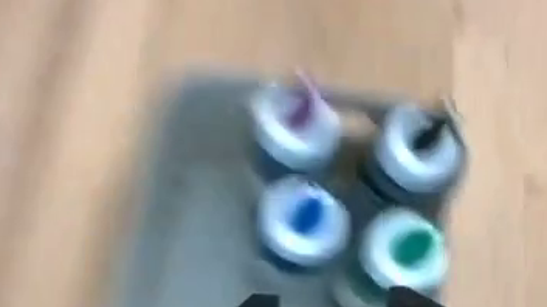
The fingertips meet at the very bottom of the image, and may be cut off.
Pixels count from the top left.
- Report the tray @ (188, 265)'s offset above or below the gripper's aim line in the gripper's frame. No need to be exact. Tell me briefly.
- It's 62 mm down in the gripper's frame.
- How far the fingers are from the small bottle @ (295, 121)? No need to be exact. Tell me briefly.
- The small bottle @ (295, 121) sits 95 mm from the gripper's fingertips.
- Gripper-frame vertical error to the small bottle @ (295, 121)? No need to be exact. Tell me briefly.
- The gripper should go 24 mm up.
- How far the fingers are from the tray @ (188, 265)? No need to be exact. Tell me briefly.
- The tray sits 171 mm from the gripper's fingertips.
